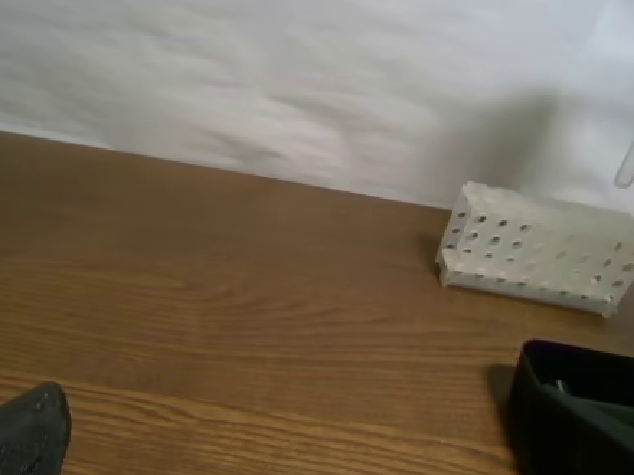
Q1. I need to center on the white perforated rack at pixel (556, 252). Shift left or right? Tell me briefly.
A1. right

Q2. what is distance of the white perforated rack to the camera
(Unit: centimeters) Tell me briefly.
A2. Roughly 46.1cm from the viewpoint.

